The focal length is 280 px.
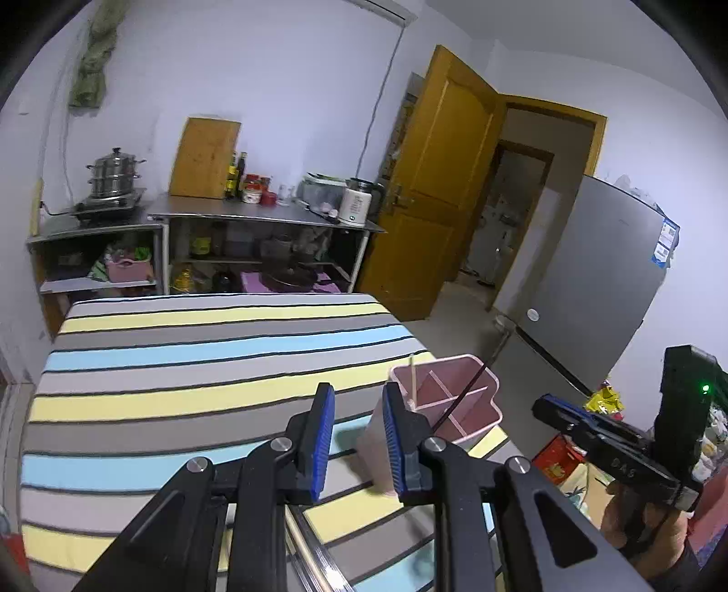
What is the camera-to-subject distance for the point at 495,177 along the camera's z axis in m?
3.053

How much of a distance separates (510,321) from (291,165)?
264.9 cm

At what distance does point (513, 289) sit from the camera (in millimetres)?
2840

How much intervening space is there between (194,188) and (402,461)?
1597 mm

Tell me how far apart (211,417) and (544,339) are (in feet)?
4.005

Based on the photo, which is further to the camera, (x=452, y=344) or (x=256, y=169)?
(x=452, y=344)

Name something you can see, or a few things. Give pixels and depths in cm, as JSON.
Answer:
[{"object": "table stand steel kitchen shelves", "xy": [255, 219], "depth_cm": 110.1}, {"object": "yellow wooden door", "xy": [437, 182], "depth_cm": 159.6}]

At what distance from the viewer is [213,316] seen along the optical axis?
49.8 cm

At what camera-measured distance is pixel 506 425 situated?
1.173 m

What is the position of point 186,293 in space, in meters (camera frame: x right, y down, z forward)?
(-0.926, -0.131, 1.276)

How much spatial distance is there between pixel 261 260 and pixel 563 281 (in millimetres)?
1534

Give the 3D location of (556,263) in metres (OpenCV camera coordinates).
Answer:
(0.830, -0.232, 0.957)

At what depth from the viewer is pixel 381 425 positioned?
30.9 centimetres

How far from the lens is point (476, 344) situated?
7.501 feet

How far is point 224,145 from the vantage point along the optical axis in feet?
3.724

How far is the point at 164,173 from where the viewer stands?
1.079m

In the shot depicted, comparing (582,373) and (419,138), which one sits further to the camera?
(419,138)

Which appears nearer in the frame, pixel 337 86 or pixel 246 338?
pixel 246 338
